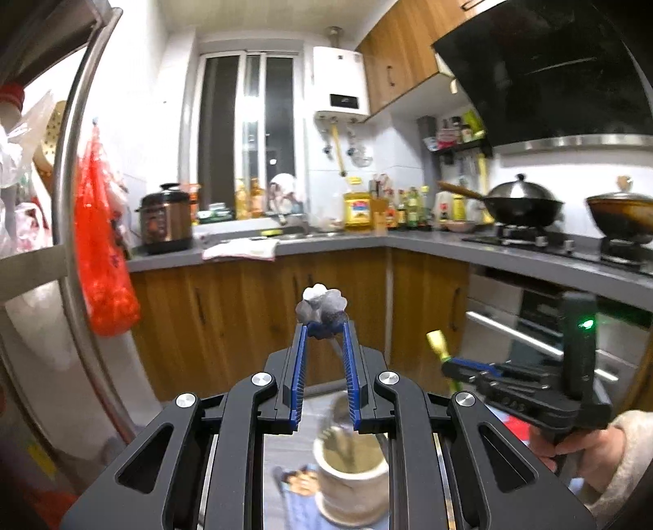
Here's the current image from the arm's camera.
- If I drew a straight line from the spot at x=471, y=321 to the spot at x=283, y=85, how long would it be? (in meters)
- 1.878 m
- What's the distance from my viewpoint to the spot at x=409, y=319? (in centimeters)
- 101.1 cm
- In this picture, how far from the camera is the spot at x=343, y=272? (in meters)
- 1.077 m
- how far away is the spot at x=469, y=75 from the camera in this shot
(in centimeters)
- 70.6 cm
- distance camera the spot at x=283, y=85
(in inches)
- 58.0 in
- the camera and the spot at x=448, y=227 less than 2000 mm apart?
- yep
